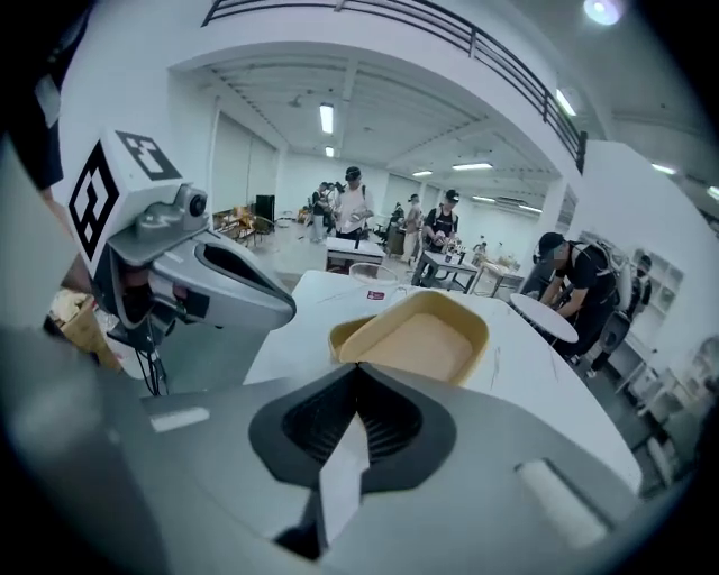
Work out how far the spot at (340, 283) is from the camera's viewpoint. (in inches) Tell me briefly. From the lens, the spot at (340, 283) is about 16.6 in away.
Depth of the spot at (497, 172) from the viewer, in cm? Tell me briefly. The spot at (497, 172) appears at a camera distance of 301.8 cm.
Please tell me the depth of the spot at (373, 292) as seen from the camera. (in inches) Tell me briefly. The spot at (373, 292) appears at a camera distance of 9.9 in.
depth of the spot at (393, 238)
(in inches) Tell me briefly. The spot at (393, 238) appears at a camera distance of 147.7 in.
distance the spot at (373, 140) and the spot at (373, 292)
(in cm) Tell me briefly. The distance of the spot at (373, 140) from the spot at (373, 292) is about 489.0 cm.
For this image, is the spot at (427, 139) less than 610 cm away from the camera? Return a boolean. True
